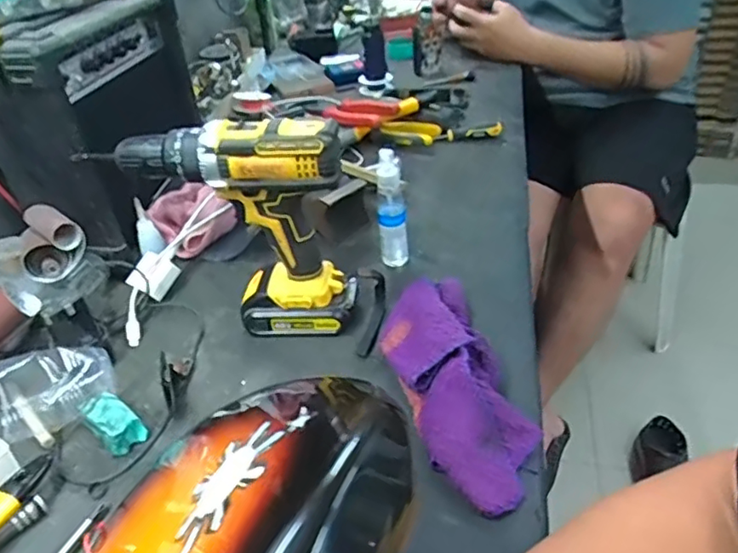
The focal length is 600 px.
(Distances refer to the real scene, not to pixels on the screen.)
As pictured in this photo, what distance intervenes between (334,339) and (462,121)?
523mm

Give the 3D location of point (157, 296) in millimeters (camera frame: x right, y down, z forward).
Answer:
(-228, 22, 640)

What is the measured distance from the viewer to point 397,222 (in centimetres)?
63.7

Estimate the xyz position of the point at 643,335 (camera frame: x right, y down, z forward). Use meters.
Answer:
(0.706, 0.153, 1.550)

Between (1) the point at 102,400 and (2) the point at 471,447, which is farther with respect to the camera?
(1) the point at 102,400

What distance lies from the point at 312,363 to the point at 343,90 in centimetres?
75.0

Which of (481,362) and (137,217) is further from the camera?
(137,217)

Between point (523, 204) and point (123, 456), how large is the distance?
0.55 meters

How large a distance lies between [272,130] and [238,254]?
0.25m

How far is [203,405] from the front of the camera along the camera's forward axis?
52.7cm

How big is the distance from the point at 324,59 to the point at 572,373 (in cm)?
88.8

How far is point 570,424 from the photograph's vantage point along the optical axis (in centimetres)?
135.1

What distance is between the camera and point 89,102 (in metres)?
0.72

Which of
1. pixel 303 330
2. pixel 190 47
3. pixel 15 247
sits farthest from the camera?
pixel 190 47

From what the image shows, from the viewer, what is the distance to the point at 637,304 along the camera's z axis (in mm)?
1507

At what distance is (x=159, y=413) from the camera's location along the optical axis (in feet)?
1.71

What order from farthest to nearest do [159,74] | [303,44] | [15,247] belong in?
[303,44] > [159,74] > [15,247]

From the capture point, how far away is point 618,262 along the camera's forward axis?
1.24 m

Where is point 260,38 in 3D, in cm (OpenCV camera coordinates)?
(-23.2, -50.7, 126.7)

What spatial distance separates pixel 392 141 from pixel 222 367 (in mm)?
484

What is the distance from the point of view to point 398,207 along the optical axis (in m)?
0.64

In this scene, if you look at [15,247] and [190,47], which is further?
[190,47]

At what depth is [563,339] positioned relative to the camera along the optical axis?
133.0 cm
